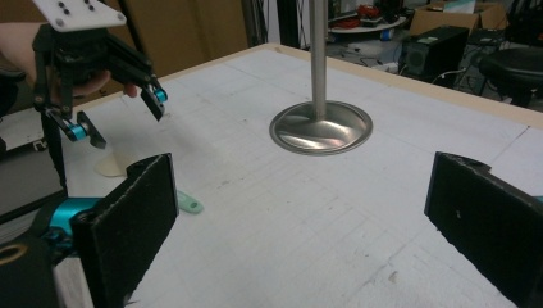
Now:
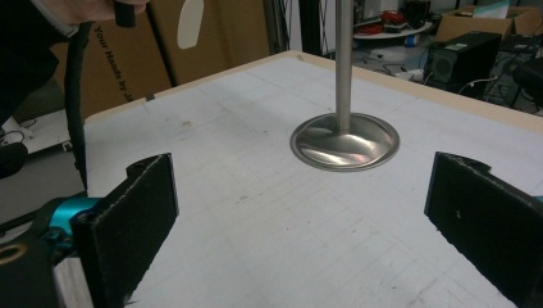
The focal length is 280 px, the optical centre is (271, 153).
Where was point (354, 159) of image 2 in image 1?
[330, 144]
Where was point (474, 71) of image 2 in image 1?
[445, 63]
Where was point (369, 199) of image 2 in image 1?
[344, 179]
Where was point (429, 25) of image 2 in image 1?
[403, 19]
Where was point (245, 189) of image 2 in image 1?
[226, 174]
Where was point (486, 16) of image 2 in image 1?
[455, 11]
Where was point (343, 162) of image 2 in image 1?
[320, 146]
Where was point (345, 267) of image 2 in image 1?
[322, 240]
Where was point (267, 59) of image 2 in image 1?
[245, 51]
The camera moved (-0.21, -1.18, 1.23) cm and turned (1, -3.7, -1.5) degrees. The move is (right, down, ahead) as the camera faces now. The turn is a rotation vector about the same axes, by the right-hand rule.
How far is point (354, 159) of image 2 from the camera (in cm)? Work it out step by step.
Same point in image 1: (330, 144)
Lens distortion: small
Corrected for the turn = (330, 144) rotated by (-1, 3.7, 1.5) degrees = (349, 151)
Shift in y = 151 - 159 = -8 px, too small to triangulate
Estimated depth ≈ 34.3 cm
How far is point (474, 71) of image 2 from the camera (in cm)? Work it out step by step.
Same point in image 1: (445, 63)
Lens distortion: small
Corrected for the turn = (445, 63) rotated by (-1, 3.7, 1.5) degrees = (472, 70)
Shift in x = 472 - 474 = -2 px, too small to triangulate
Estimated depth ≈ 150.2 cm
